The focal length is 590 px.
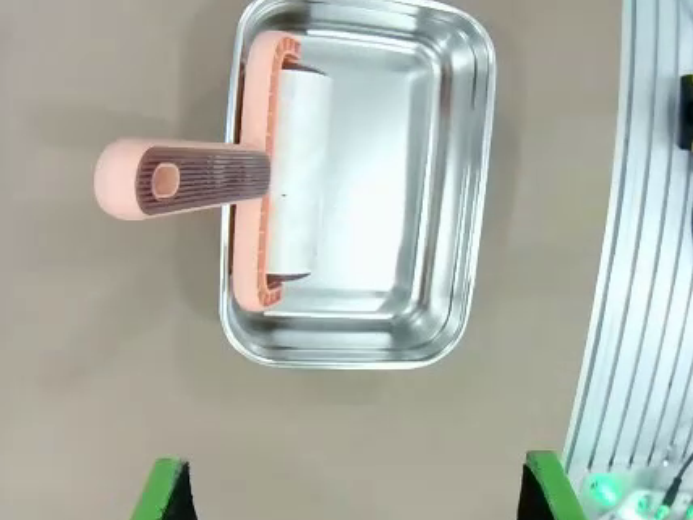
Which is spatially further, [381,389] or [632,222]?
[632,222]

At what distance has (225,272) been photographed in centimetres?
27.4

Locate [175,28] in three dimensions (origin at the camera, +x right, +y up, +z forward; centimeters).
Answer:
(-9.3, 12.8, 29.8)

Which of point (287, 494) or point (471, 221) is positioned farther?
point (287, 494)

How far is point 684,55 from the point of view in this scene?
0.52 m

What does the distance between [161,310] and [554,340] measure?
253 mm

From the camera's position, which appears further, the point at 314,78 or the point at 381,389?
the point at 381,389

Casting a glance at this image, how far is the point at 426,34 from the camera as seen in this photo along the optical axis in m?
0.30

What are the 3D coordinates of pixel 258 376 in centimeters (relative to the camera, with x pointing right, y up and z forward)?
(-5.3, -6.9, 34.2)

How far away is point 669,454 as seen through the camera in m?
0.61

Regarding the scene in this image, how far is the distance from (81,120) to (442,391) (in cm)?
27.3

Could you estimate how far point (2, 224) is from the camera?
11.68 inches

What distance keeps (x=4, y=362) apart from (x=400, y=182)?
261mm

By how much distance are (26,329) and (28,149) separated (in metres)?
0.10

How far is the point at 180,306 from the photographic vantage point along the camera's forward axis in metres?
0.33

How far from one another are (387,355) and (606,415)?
0.39m

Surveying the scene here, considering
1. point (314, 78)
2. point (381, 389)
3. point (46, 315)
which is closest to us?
point (314, 78)

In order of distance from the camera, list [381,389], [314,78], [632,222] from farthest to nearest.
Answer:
[632,222], [381,389], [314,78]

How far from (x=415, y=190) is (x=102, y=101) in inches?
7.26

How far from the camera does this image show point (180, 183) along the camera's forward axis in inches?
7.00

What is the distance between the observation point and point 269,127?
0.860 feet

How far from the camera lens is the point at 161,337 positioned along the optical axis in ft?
1.07

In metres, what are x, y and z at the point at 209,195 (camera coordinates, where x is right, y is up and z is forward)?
(-0.047, 0.023, 0.200)
